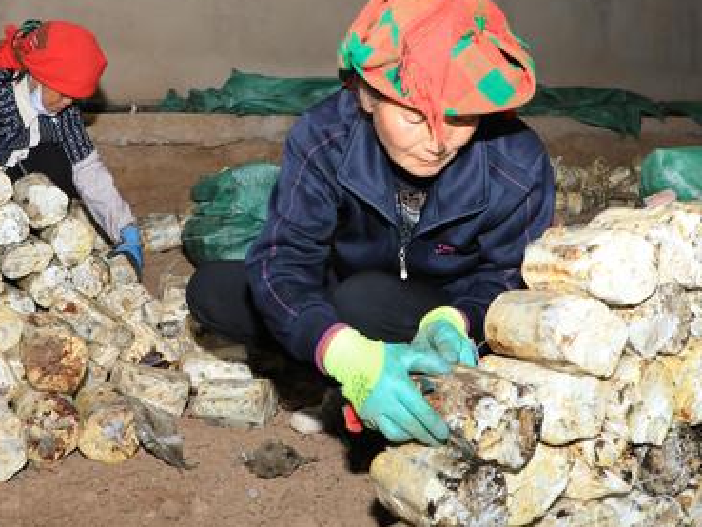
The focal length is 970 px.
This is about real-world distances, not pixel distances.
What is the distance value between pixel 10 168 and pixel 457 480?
9.24 feet

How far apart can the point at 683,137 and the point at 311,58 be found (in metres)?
3.07

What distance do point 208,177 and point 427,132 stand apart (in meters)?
2.92

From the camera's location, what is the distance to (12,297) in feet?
12.5

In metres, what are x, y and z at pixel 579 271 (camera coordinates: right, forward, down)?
(0.52, 2.25, 0.02)

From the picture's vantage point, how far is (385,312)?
2.64 m

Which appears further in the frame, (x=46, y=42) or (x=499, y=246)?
(x=46, y=42)

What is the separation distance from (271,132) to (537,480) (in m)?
3.67

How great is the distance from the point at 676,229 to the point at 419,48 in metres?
0.82

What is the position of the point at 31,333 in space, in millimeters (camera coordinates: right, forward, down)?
(-1054, 3167, 232)

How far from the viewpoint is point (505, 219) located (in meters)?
2.48

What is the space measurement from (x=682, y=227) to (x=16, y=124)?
111 inches

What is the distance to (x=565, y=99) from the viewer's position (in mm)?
7038

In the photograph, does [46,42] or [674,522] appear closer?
[674,522]

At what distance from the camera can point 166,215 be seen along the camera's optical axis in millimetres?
4882

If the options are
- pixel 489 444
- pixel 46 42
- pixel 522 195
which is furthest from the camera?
pixel 46 42

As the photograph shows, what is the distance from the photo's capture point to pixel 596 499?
7.82 ft

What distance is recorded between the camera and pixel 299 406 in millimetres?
3518

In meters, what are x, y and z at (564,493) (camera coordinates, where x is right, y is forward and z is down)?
(0.51, 2.36, 0.55)

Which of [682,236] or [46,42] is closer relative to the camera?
[682,236]

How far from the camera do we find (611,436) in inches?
92.0

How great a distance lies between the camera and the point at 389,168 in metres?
2.40

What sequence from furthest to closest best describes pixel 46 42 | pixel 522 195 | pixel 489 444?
1. pixel 46 42
2. pixel 522 195
3. pixel 489 444
